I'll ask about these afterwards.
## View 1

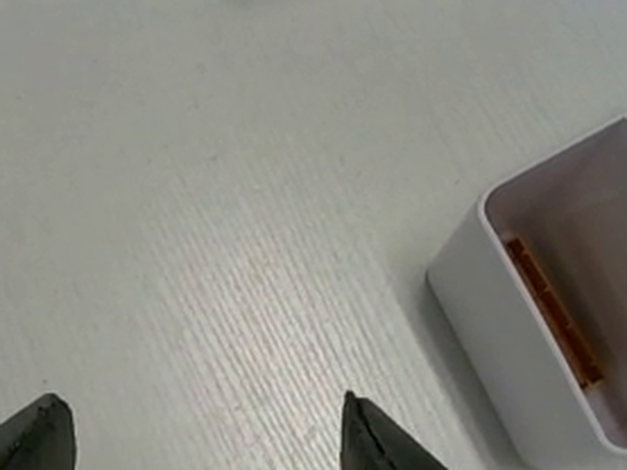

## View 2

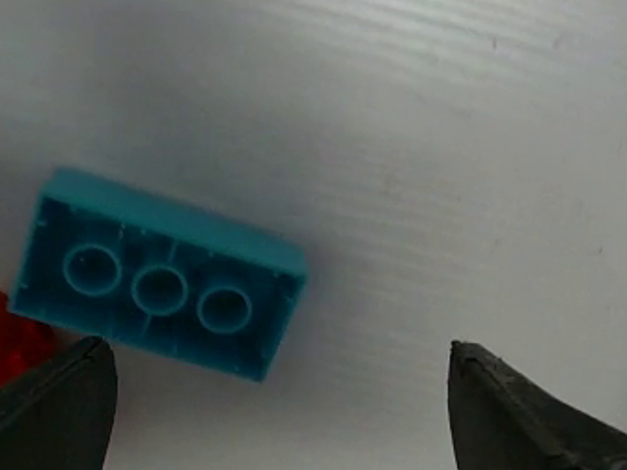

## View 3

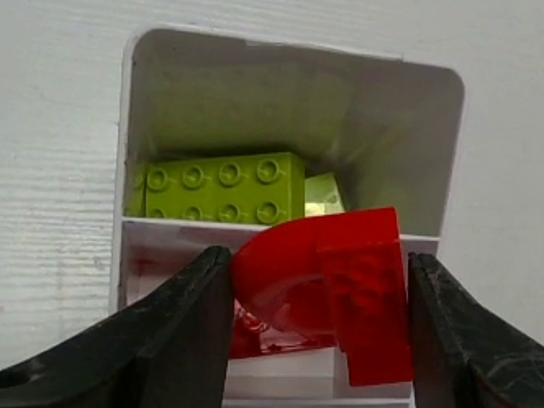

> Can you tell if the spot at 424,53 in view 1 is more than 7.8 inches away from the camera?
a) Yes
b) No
a) Yes
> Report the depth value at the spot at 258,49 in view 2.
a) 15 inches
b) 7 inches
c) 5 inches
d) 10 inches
b) 7 inches
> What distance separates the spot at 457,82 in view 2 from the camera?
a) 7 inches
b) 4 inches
a) 7 inches
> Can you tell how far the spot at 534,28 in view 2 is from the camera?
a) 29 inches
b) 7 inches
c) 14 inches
b) 7 inches
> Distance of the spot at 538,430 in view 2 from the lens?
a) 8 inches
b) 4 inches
b) 4 inches
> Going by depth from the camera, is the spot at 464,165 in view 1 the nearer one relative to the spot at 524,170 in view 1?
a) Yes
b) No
b) No
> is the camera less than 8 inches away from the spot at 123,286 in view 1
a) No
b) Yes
a) No
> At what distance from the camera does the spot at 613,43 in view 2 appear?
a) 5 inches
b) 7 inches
b) 7 inches
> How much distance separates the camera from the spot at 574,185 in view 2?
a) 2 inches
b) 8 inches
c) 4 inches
b) 8 inches
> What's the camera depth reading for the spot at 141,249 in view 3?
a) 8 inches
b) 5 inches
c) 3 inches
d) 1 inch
a) 8 inches
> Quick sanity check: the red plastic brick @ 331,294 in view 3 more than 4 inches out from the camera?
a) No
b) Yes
b) Yes
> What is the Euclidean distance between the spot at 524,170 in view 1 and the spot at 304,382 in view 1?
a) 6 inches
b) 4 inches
b) 4 inches
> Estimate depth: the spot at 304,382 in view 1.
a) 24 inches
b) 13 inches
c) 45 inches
b) 13 inches
